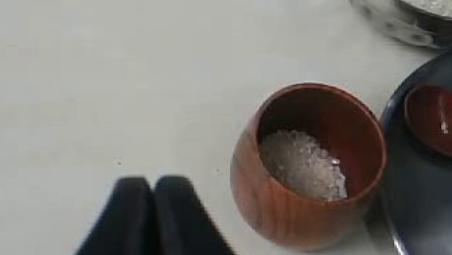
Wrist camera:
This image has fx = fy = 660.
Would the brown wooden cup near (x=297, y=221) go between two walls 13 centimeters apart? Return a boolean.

True

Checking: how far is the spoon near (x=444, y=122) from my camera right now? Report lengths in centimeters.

Looks like 41.2 centimeters.

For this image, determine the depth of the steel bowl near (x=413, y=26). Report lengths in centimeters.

Looks like 40.3 centimeters.

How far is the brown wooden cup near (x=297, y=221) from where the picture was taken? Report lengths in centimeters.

Maybe 32.6 centimeters.

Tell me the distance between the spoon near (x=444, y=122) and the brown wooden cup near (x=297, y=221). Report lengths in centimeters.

Somewhere around 14.5 centimeters.

